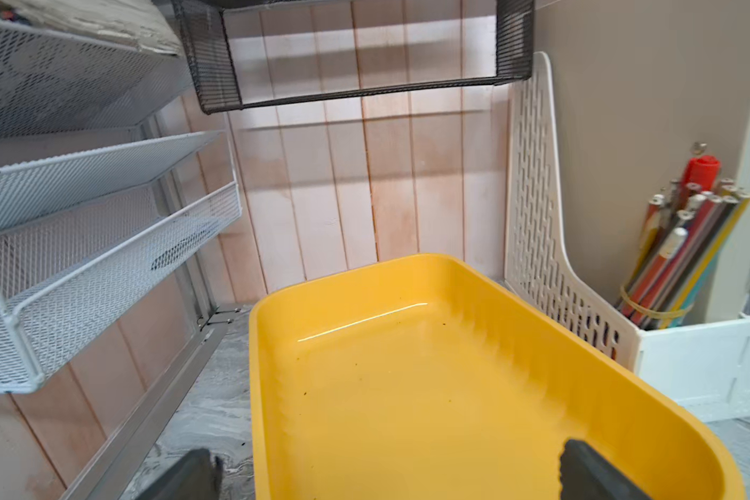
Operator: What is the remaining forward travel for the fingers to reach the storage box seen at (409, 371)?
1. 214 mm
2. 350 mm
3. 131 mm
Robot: 1
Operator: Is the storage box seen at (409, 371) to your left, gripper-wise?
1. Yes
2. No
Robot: 2
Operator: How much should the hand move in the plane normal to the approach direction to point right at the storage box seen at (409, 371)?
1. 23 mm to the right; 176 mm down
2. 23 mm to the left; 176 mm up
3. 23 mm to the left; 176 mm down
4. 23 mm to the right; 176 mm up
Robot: 1
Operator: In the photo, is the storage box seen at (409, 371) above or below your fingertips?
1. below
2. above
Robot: 2
